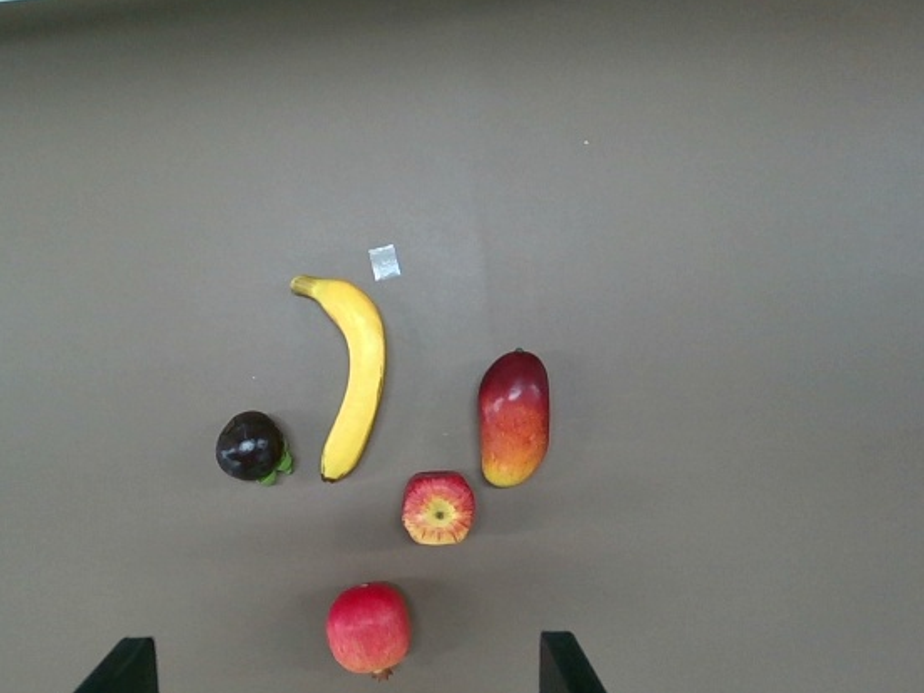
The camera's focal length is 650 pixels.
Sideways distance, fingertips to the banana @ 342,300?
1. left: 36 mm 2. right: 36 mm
1

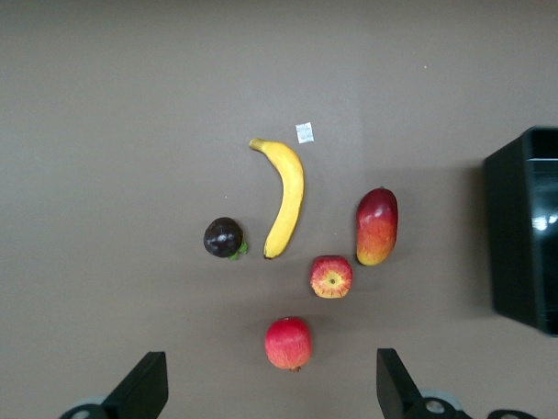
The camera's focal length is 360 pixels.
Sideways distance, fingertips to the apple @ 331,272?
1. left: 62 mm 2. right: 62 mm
2

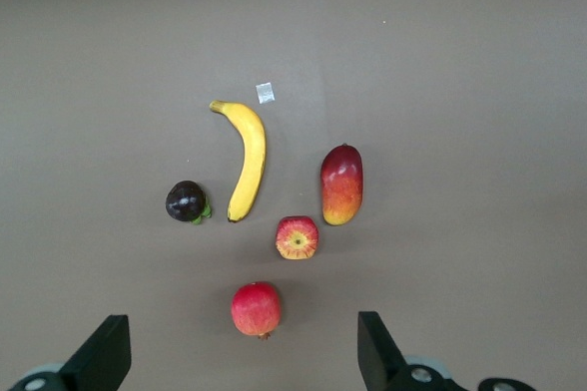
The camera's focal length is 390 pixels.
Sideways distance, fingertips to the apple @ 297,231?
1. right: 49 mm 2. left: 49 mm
1

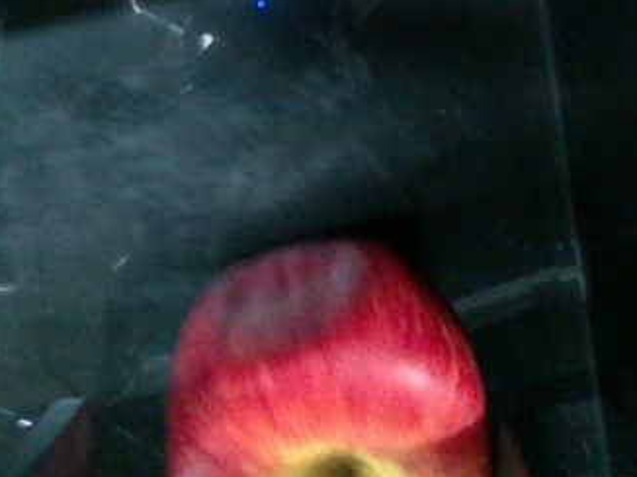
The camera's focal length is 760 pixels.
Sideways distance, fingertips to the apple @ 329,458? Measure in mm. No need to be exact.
Right: 8 mm.

